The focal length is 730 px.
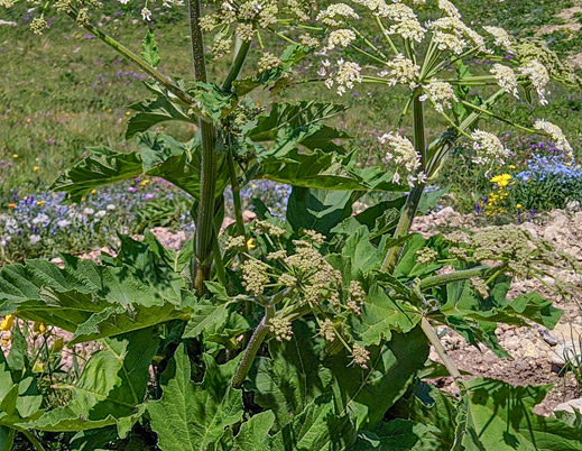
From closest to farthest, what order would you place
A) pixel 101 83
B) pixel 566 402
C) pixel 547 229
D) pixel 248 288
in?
pixel 248 288 < pixel 566 402 < pixel 547 229 < pixel 101 83

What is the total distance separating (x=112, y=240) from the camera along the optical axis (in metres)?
5.96

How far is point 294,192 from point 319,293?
118cm

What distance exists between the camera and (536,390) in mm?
2553

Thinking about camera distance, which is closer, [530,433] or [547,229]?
[530,433]

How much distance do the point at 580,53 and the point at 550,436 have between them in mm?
23135

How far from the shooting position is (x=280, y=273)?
2398 mm

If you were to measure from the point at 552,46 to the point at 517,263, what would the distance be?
23.6m

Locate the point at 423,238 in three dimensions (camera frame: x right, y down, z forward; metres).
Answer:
(0.48, 0.05, 2.81)

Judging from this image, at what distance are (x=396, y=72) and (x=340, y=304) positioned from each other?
855 mm

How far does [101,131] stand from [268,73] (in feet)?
31.0

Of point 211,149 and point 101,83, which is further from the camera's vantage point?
point 101,83

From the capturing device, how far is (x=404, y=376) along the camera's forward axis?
263 cm

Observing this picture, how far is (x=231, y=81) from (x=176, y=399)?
3.69ft

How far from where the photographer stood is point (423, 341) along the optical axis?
2.63 meters

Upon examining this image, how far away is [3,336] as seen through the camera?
4.14 meters

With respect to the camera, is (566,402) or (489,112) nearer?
(489,112)

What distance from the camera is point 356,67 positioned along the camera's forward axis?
252 cm

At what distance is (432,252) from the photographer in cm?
241

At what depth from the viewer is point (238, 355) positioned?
2.96m

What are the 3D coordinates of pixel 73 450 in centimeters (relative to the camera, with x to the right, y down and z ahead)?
(-83, 86, 265)

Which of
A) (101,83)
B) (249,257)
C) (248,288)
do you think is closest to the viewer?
(248,288)

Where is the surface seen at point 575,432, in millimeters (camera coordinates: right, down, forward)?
(932, 691, 2548)
